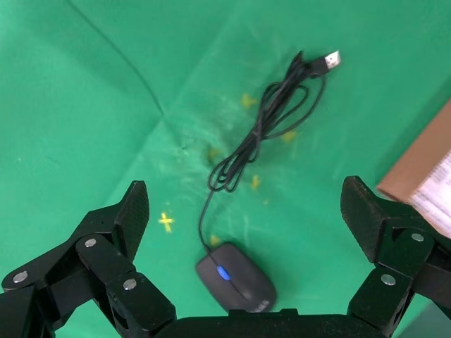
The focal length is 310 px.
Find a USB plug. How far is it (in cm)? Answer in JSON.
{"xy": [330, 59], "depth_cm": 29.6}
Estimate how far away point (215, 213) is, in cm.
33.8
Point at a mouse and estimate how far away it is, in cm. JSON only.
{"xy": [236, 277], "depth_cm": 34.9}
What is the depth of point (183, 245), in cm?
34.4
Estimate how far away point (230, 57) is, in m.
0.286
